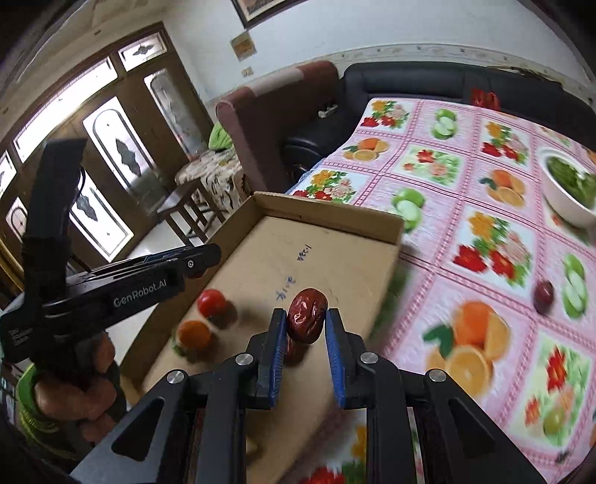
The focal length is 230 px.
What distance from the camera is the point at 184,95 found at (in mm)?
2186

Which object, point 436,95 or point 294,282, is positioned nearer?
point 294,282

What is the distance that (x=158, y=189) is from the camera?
239.4 centimetres

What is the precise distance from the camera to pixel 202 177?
1.74m

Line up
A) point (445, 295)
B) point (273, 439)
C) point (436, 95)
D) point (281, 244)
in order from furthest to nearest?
point (436, 95)
point (281, 244)
point (445, 295)
point (273, 439)

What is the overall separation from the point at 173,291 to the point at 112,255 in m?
3.00

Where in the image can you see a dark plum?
(543, 292)

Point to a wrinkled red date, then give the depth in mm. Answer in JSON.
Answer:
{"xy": [307, 320], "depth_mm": 111}

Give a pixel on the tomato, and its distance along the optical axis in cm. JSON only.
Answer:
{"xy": [211, 302], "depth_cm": 21.0}

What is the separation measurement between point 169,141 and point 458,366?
10.502 feet

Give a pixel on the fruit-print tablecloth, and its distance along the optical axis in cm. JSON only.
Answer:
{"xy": [484, 231], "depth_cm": 19.6}

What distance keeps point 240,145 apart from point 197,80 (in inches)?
89.59

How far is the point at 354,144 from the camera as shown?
15.21 inches

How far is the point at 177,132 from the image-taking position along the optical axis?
233.2cm

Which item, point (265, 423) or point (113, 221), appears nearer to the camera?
point (265, 423)

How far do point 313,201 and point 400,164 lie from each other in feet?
0.56

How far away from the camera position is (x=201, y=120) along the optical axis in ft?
8.23

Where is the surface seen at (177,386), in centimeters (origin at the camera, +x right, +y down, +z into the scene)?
(-3.9, 4.1, 5.4)

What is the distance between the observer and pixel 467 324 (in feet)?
0.49

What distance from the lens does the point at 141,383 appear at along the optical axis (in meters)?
0.19

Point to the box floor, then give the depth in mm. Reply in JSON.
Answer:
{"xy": [317, 268], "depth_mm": 233}

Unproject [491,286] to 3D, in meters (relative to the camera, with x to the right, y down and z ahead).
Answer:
(0.178, 0.031, 0.159)
